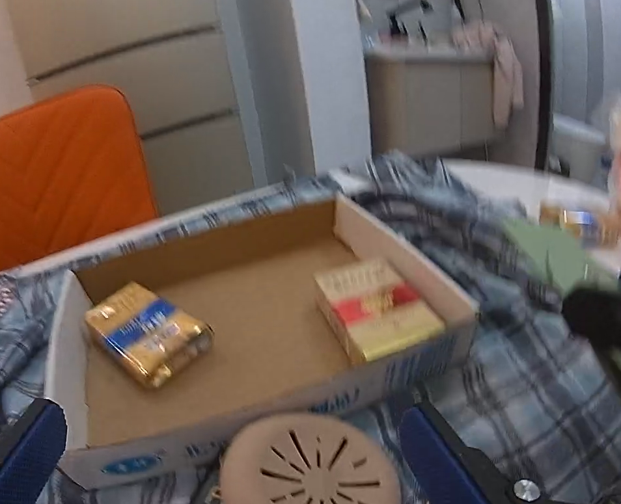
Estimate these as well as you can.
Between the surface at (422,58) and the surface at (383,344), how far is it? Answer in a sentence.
The actual distance between the surface at (383,344) and the surface at (422,58) is close to 142.6 cm.
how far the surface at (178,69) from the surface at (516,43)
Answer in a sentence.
Between the surface at (178,69) and the surface at (516,43), the distance is 164.0 cm.
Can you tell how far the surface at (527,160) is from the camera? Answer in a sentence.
In this image, the depth of the surface at (527,160) is roughly 183.0 cm.
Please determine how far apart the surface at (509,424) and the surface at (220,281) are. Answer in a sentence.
The distance of the surface at (509,424) from the surface at (220,281) is about 24.3 cm.
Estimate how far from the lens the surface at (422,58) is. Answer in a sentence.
The range from the camera to the surface at (422,58) is 134.6 cm.
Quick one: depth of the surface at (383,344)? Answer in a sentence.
The camera sees the surface at (383,344) at a depth of 22.3 cm.
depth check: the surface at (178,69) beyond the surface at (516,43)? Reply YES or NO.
NO
